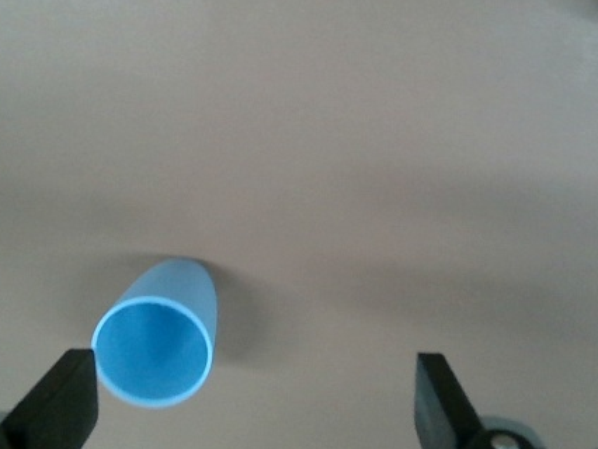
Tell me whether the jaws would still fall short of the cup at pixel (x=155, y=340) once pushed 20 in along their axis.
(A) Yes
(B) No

(B)

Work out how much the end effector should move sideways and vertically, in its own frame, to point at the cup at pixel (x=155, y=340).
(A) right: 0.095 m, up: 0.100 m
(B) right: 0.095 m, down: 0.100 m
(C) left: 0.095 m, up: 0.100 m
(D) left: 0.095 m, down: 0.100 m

(D)

